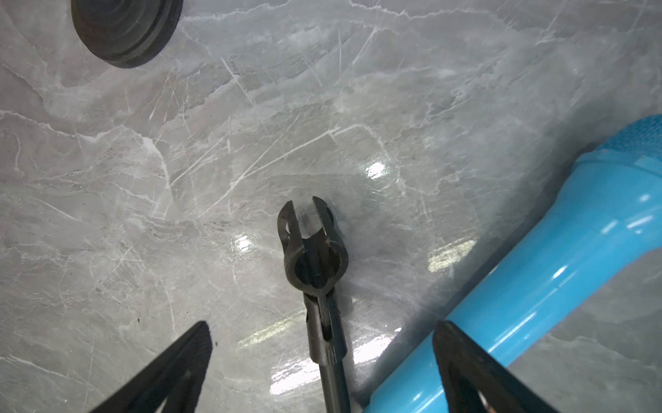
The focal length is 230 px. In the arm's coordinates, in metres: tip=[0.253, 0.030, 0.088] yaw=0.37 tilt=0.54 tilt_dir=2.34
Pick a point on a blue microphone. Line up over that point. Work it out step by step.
Blue microphone: pixel (598, 228)
Where the gripper would land: (349, 278)
Error right in the picture ≈ 0.122 m
Error up in the picture ≈ 0.040 m
Picture right, in the arm's axes = (cos(yaw), sin(yaw)) = (cos(0.37), sin(0.37)) = (0.932, 0.362)
Picture up, in the arm's axes = (-sin(yaw), cos(yaw)) = (-0.362, 0.932)
Move = error right × picture right + error up × picture up = 0.122 × (0.932, 0.362) + 0.040 × (-0.362, 0.932) = (0.099, 0.081) m
New position = tip + move = (0.253, 0.030) + (0.099, 0.081) = (0.352, 0.111) m
Length of the move = √(0.099² + 0.081²) = 0.128 m
Already lined up (within 0.02 m)? 0.128 ≥ 0.02, so no
